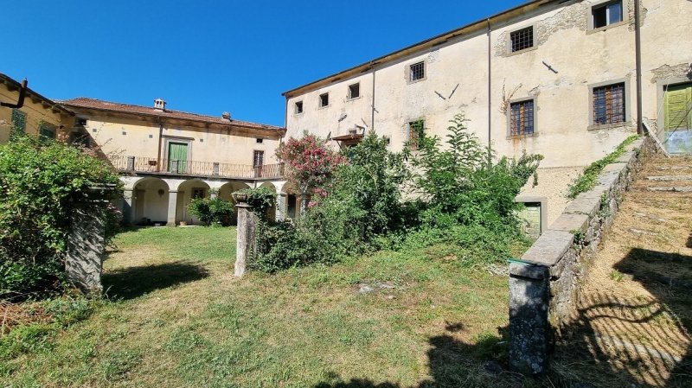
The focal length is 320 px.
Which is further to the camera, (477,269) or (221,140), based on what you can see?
(221,140)

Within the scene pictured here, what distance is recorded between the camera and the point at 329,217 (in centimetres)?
732

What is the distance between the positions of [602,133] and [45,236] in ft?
42.2

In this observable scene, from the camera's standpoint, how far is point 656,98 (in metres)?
8.66

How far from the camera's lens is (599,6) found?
9.79 meters

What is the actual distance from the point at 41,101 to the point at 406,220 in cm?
1701

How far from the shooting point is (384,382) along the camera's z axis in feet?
9.07

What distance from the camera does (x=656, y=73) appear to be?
28.6 feet

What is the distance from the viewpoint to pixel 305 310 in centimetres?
441

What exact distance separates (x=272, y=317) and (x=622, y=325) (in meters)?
3.85

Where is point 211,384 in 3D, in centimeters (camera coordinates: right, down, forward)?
(-114, 162, 271)

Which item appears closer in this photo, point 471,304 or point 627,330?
point 627,330

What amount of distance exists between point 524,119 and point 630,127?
280 centimetres

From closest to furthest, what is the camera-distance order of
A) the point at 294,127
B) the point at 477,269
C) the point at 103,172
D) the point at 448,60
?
1. the point at 103,172
2. the point at 477,269
3. the point at 448,60
4. the point at 294,127

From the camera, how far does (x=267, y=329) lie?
12.5 ft

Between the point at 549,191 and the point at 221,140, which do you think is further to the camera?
the point at 221,140

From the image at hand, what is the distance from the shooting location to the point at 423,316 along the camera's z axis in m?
4.15

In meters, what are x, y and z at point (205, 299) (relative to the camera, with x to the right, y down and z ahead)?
(-2.13, 1.60, 4.84)

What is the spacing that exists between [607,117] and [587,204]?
22.4ft

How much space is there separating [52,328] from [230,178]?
57.3 ft

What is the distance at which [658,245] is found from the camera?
480 centimetres

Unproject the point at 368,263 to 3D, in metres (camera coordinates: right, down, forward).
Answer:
(0.46, 1.43, 6.62)

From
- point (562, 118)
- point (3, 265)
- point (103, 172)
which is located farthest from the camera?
point (562, 118)
